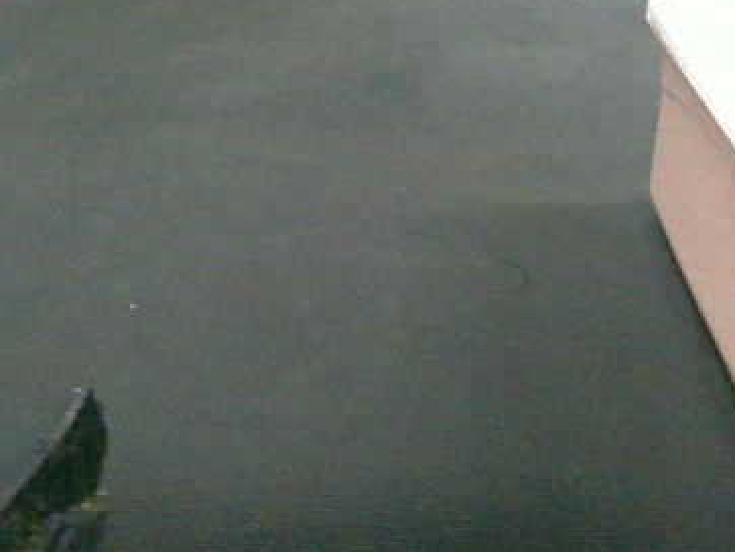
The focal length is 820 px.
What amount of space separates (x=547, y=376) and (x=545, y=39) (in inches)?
23.37

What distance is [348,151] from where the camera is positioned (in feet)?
2.185

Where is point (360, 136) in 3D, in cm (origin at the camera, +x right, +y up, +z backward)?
(-0.7, 11.9, -69.0)

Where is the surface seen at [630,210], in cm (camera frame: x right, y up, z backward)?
(18.8, 4.8, -58.1)

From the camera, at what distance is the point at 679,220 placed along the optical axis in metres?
0.483

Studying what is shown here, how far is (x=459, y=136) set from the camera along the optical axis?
0.691 m

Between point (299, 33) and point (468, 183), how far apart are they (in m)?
0.407

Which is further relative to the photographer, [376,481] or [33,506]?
[376,481]

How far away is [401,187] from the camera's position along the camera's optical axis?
0.613 metres

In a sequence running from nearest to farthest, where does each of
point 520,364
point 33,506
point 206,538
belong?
point 33,506 → point 206,538 → point 520,364

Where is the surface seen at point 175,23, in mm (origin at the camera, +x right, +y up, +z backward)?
(-228, 300, -954)

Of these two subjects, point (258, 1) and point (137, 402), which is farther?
point (258, 1)

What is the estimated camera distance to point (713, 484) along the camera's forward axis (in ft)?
1.234

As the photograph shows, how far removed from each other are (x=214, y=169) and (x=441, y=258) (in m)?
0.211

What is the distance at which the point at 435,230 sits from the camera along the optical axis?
55.9cm

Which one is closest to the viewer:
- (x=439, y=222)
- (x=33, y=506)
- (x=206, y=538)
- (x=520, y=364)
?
(x=33, y=506)

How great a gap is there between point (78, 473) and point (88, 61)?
831mm

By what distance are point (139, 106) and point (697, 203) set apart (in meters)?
0.505

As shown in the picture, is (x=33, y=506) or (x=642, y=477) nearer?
(x=33, y=506)

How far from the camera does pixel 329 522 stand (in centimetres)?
36.9

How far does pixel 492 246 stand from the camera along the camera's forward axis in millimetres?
540

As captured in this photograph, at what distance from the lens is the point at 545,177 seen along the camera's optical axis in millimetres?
627

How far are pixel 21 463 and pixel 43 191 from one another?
22.19 inches
